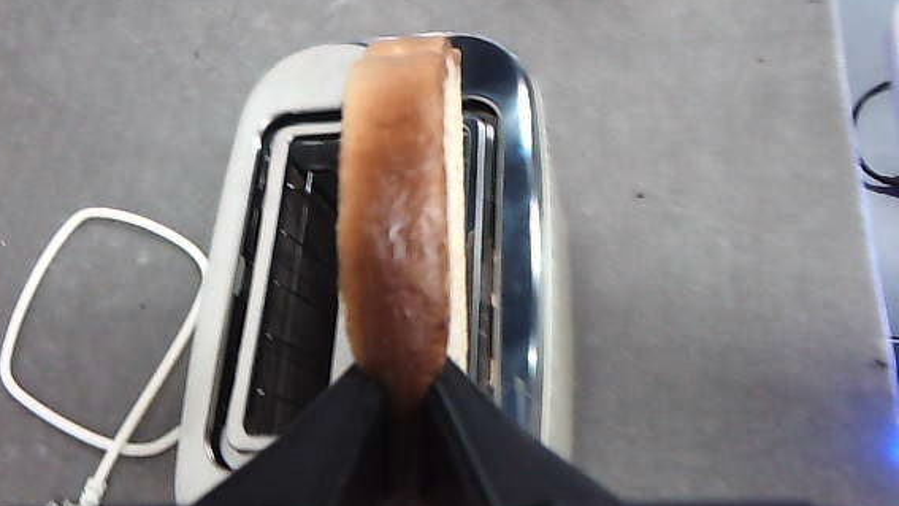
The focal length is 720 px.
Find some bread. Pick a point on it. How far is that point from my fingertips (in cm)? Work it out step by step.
Where the fingertips would meet: at (403, 367), depth ≈ 13.3 cm
Bread: at (400, 157), depth ≈ 10.7 cm
Ahead = object depth - fingertip depth = 10.7 - 13.3 = -2.6 cm
Right of the fingertips ≈ 0.0 cm
Down from the fingertips ≈ -3.6 cm
Straight-line distance = √(ahead² + right² + down²) = √((-2.6)² + 0.0² + (-3.6)²) = 4.4 cm
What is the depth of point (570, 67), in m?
0.534
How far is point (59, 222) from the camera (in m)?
0.624
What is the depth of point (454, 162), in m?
0.126
